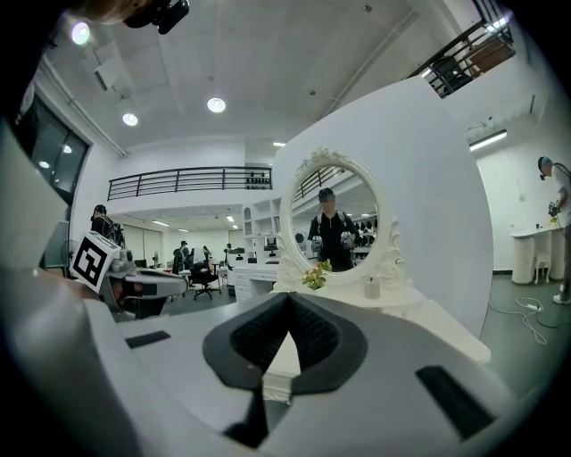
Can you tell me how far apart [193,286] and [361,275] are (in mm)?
4016

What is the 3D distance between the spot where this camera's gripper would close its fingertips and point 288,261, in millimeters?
629

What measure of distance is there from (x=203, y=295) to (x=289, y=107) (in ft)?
20.02

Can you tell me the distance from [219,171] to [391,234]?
4596mm

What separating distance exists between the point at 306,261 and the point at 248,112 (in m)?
5.07

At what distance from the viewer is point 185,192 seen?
3400 millimetres

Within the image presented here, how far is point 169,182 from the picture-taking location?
327.7 centimetres

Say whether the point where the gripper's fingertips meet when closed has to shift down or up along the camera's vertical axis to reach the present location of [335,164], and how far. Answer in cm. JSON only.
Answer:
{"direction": "up", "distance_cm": 38.6}

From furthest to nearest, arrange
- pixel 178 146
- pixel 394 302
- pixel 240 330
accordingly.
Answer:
pixel 178 146 → pixel 394 302 → pixel 240 330

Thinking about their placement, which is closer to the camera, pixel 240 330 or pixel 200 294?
pixel 240 330

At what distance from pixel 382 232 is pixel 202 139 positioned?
18.680 feet

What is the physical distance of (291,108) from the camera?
3.76m

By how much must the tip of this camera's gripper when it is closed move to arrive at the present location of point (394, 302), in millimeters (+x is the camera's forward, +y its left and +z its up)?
(296, -418, -240)

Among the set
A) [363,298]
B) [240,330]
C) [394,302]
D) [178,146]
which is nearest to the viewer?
[240,330]

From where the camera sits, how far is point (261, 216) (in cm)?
240.1

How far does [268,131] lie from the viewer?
14.201 ft

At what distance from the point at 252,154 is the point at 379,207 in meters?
5.03

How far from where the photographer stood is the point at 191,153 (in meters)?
3.60

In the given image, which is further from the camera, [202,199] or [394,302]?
[202,199]

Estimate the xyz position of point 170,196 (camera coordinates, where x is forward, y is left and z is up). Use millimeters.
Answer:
(3239, 3515, 890)

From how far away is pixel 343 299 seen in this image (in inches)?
20.81

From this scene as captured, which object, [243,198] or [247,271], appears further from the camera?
[243,198]

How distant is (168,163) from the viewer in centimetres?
331.5

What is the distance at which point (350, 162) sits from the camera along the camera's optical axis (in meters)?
0.61

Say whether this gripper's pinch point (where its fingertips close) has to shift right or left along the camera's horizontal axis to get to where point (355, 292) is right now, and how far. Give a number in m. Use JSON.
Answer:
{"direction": "right", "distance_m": 0.327}

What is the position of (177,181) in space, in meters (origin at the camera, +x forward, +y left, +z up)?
(3.335, 3.410, 1.376)

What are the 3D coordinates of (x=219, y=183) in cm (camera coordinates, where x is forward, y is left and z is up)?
(376.6, 209.5, 131.9)
